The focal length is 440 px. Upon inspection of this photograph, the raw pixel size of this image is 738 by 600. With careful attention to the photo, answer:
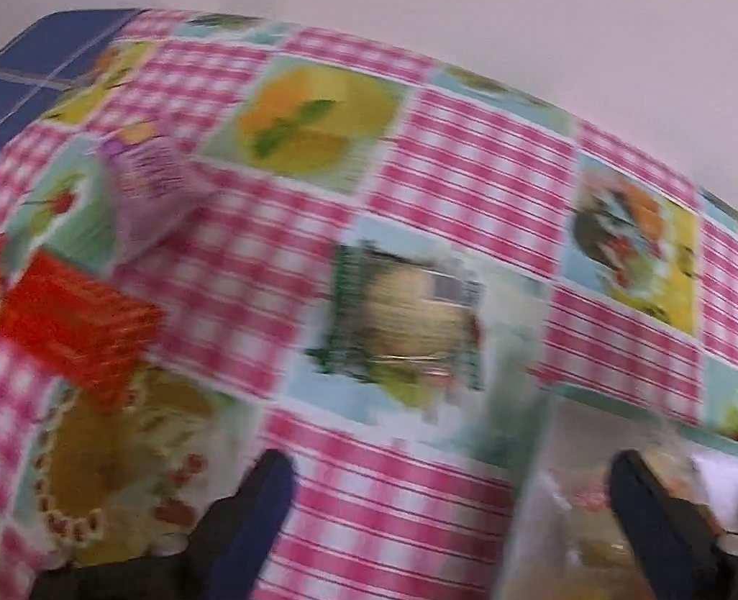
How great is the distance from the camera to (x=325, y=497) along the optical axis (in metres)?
0.183

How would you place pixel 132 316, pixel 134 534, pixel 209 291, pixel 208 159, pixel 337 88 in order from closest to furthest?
pixel 134 534 < pixel 132 316 < pixel 209 291 < pixel 208 159 < pixel 337 88

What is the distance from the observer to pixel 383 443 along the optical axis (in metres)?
0.197

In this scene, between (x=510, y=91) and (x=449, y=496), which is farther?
(x=510, y=91)

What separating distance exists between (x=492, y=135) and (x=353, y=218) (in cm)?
12.2

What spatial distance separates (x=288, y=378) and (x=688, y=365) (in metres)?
0.247

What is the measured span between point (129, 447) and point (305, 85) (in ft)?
0.854

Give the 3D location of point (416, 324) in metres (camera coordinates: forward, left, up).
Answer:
(0.203, -0.022, -0.011)

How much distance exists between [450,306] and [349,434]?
7.7cm

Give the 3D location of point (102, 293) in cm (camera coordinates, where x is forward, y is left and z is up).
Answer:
(20.4, 14.3, 0.6)

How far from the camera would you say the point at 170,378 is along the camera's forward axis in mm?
201

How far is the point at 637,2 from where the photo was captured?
21.7 centimetres

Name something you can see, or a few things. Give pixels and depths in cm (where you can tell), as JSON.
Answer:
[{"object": "pink packet", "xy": [152, 188], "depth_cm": 21.5}, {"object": "clear-wrapped round cake", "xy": [401, 324]}, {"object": "red packet", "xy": [70, 324], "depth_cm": 19.5}]

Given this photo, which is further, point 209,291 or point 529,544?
point 209,291

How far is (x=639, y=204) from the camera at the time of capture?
0.915 feet

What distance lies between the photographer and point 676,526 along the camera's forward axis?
64mm

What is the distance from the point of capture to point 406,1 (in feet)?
0.953

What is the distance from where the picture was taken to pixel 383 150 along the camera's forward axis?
0.277 meters
